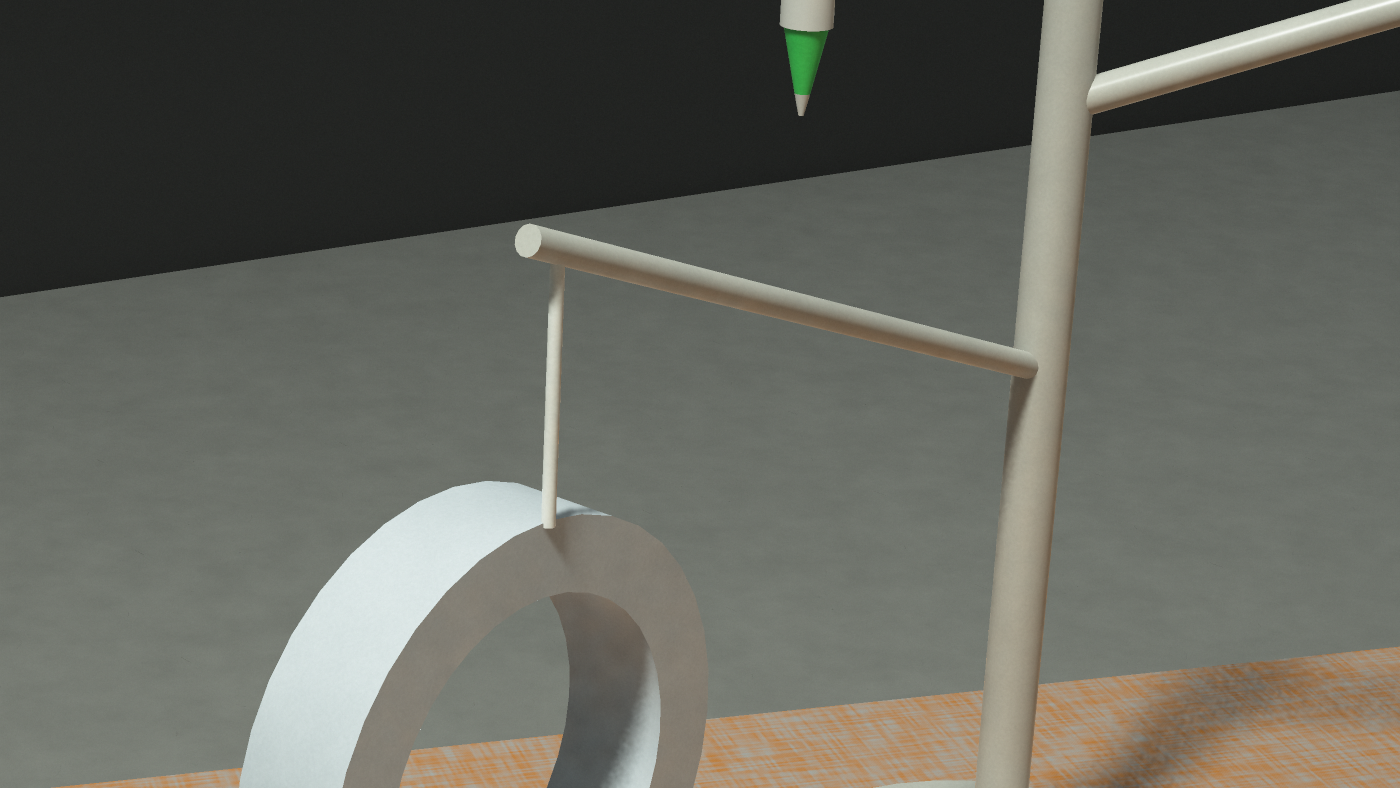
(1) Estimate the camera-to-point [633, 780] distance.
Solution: The depth is 1.9ft.
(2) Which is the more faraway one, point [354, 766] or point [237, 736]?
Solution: Farther: point [237, 736]
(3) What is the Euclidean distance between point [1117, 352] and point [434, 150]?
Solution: I'd say 3.2ft.
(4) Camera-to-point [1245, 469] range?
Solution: 10.9ft from the camera.
